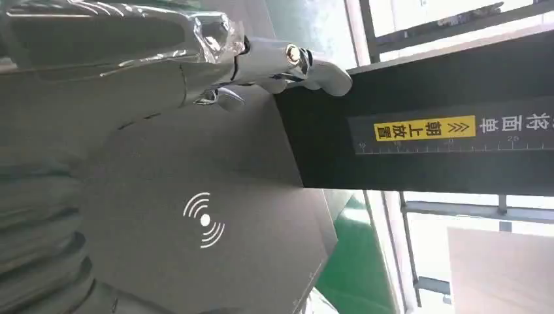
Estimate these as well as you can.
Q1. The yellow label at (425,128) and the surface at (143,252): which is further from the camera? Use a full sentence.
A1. As for the yellow label at (425,128) and the surface at (143,252), the farther away is the yellow label at (425,128).

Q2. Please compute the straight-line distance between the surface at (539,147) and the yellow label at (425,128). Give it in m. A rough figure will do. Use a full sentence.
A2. The surface at (539,147) and the yellow label at (425,128) are 0.09 metres apart.

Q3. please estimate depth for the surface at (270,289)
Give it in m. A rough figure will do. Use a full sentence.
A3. The distance from the camera to the surface at (270,289) is 0.35 metres.

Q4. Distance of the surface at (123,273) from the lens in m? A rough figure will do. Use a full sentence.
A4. In camera coordinates, the surface at (123,273) has a depth of 0.20 metres.

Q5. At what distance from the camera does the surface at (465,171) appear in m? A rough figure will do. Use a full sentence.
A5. In camera coordinates, the surface at (465,171) has a depth of 0.28 metres.

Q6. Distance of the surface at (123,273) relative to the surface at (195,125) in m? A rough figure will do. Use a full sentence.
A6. A string stretched from the surface at (195,125) to the surface at (123,273) would measure 0.13 metres.

